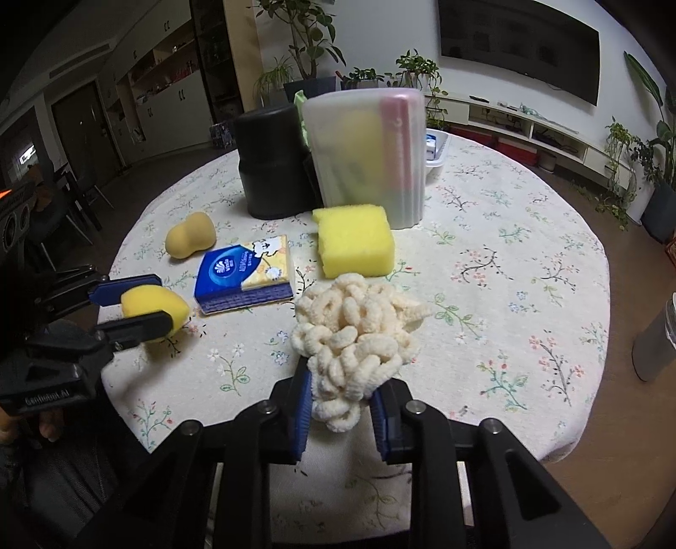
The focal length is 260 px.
**Question:** By what amount is pixel [524, 263] deeper than pixel [155, 353] in centimetres?
**Answer:** 2.7 cm.

**Question:** Looking at this photo, is pixel [215, 158] or pixel [245, 400] farther from where the picture was taken?
**Answer:** Pixel [215, 158].

**Question:** Work out how far pixel [483, 391] is from the camera's viewpoint. Use centimetres.
**Answer:** 12.7 cm.

**Question:** Distance, pixel [155, 353] to pixel [453, 229] in centimetres?
**Answer:** 28.1 cm.

**Question:** Kindly provide the distance between pixel [524, 263] and pixel [483, 391]. Use centimetres.
**Answer:** 13.3 cm.

**Question:** What's the range from the camera to pixel [453, 229] in centimetres?
**Answer:** 22.4 cm.

**Question:** At what distance from the camera does pixel [134, 214] appear in centimetres?
**Answer:** 150.0 cm.

